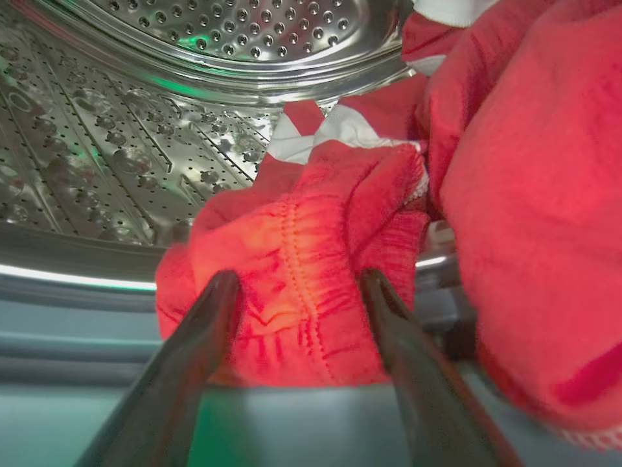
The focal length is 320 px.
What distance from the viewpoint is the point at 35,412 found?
86mm

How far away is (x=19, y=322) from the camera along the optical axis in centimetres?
9.5

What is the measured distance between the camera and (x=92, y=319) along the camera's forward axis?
0.11m

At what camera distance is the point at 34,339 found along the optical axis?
95 millimetres

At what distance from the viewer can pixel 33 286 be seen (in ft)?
0.34

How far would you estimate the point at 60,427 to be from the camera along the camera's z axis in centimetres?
8.7

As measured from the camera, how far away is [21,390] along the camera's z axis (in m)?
0.09

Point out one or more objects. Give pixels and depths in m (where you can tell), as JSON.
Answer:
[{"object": "clothes", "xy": [564, 195]}, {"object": "grey gasket", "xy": [13, 338], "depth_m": 0.092}, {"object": "perforated steel drum", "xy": [78, 163]}]

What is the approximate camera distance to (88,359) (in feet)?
0.33
